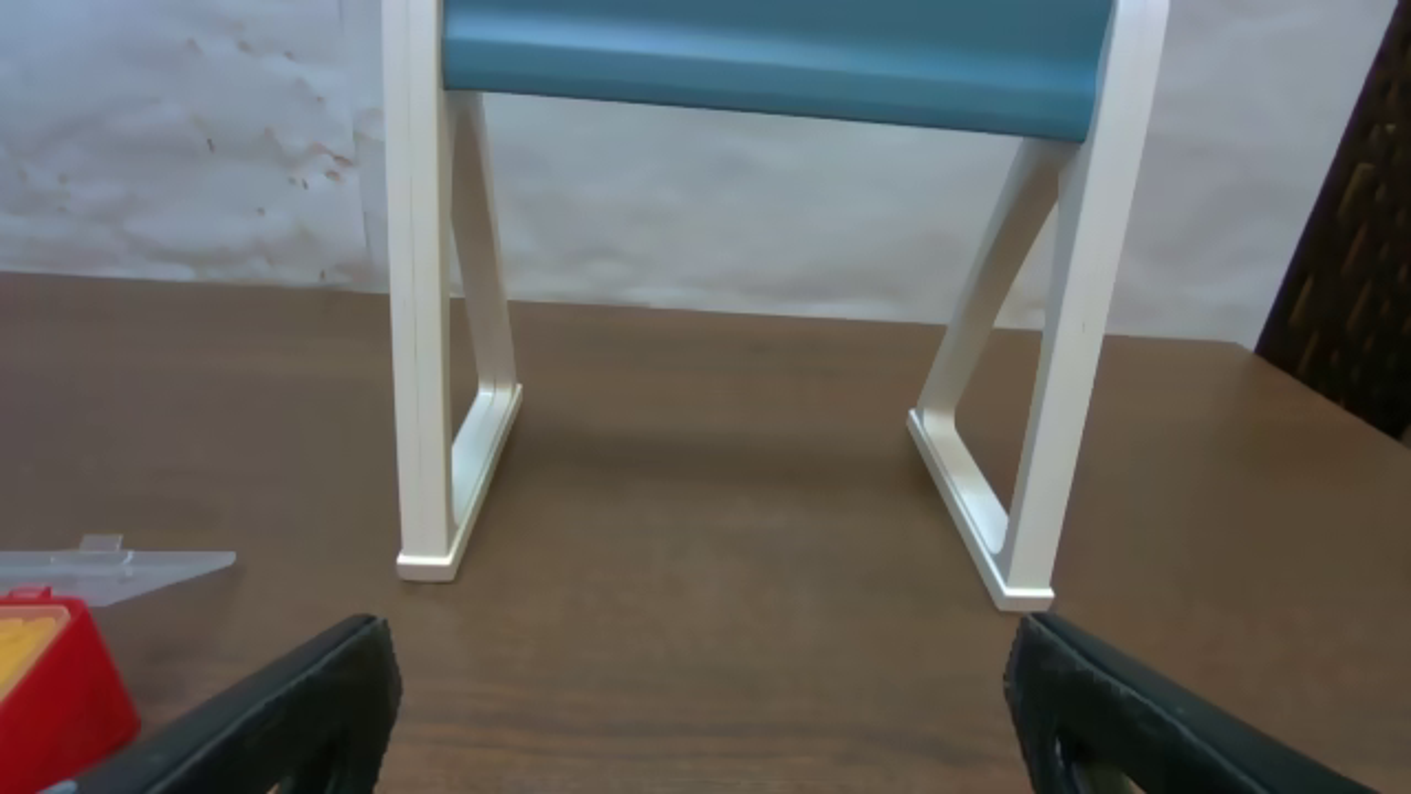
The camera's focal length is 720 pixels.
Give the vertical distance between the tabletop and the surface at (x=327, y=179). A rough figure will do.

Its height is 9 cm.

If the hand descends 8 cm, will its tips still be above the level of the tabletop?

Yes

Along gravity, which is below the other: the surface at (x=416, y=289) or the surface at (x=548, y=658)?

The surface at (x=548, y=658) is lower.

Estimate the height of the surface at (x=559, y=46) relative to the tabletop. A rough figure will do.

It's 23 cm up.

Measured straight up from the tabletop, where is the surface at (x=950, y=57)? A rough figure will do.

Its height is 23 cm.

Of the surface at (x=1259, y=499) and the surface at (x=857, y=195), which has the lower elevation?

The surface at (x=1259, y=499) is lower.

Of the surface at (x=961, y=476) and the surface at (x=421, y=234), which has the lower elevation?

It's the surface at (x=961, y=476).

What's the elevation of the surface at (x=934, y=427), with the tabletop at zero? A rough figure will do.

Its height is 2 cm.

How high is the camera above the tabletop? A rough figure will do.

It's 25 cm up.

